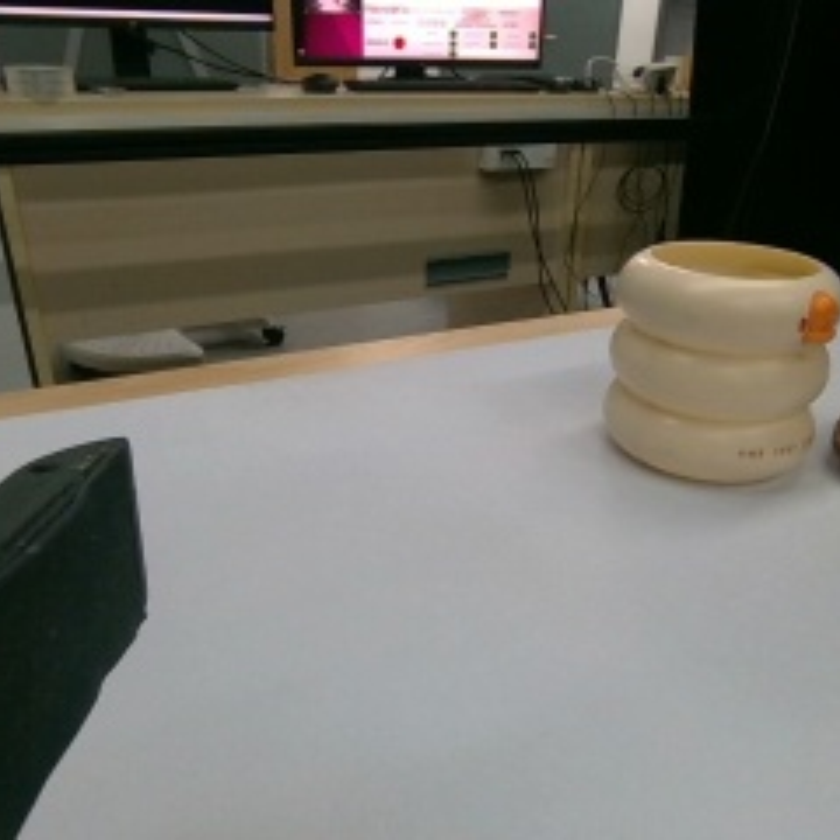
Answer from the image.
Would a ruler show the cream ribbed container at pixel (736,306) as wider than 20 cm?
No
